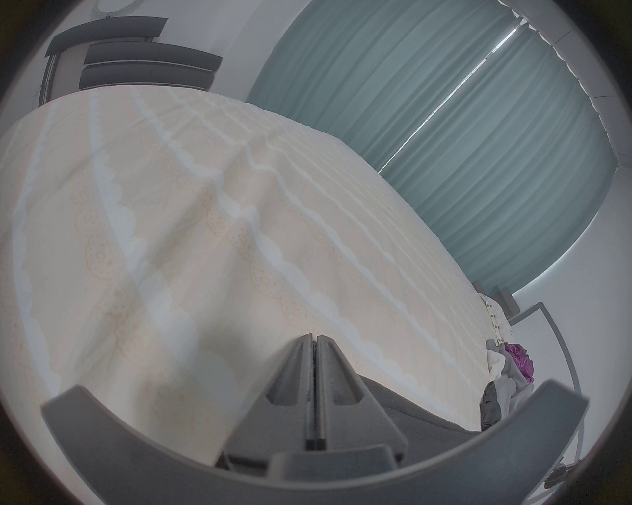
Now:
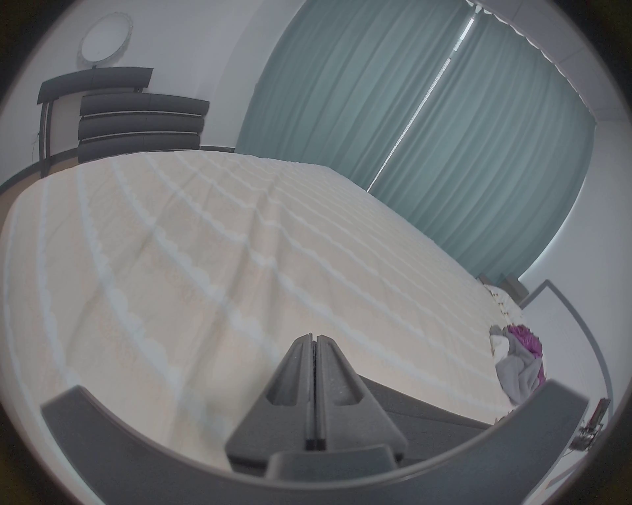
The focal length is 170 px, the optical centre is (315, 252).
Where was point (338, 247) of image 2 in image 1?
[350, 218]
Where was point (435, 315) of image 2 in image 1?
[447, 321]
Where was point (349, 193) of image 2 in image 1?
[360, 168]
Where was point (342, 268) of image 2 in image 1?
[354, 245]
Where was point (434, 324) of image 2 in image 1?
[447, 333]
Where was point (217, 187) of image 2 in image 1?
[203, 120]
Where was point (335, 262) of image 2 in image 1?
[345, 235]
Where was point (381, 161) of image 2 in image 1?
[397, 145]
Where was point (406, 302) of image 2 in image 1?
[422, 302]
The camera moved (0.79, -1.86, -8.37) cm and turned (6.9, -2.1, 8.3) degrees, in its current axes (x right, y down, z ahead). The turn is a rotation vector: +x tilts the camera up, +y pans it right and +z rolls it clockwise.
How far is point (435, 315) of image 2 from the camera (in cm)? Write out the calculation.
In image 1: (447, 321)
Lens distortion: too large to triangulate
Depth ≈ 31.2 cm
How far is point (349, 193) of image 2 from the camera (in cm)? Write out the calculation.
In image 1: (360, 168)
Lens distortion: too large to triangulate
Depth ≈ 78.1 cm
